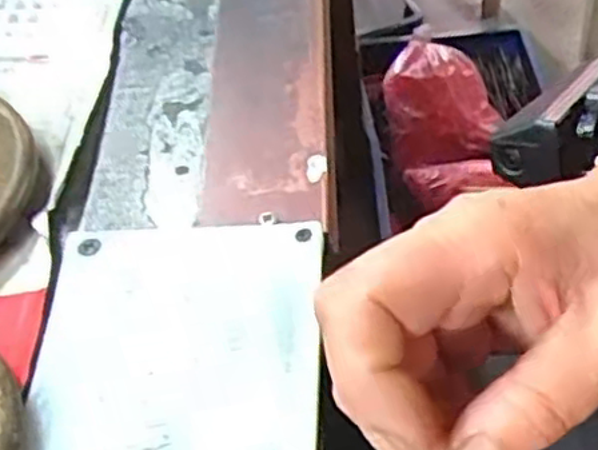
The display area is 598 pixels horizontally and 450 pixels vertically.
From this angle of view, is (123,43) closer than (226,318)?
No

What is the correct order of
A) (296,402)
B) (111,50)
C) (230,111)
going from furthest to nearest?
(111,50)
(230,111)
(296,402)

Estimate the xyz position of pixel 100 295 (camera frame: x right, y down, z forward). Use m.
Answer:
(-0.069, 0.026, 0.296)

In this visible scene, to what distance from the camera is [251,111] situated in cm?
35.4

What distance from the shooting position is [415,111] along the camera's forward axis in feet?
3.691

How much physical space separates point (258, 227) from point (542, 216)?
0.453 feet

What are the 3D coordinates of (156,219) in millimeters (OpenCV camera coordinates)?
(-54, -1, 324)

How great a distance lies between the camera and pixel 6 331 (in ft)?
0.984

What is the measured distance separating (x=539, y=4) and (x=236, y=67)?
1274 mm

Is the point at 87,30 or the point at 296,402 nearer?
the point at 296,402

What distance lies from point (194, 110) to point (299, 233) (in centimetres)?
9.4

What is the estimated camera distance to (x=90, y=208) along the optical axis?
33.2 cm

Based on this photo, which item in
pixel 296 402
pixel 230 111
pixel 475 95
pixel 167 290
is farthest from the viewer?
pixel 475 95

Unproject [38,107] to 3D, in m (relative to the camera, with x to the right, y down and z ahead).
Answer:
(-0.109, -0.049, 0.373)

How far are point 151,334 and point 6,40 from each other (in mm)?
190

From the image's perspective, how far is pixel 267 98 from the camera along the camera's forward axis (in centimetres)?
35.9

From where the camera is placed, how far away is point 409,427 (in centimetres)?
17.8

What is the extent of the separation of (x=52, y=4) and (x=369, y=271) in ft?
0.962

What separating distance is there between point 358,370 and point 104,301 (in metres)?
0.143

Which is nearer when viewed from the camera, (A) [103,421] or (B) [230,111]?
(A) [103,421]

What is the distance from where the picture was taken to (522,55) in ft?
4.182

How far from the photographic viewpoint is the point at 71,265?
30.8cm

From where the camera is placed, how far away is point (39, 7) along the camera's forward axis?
419 mm
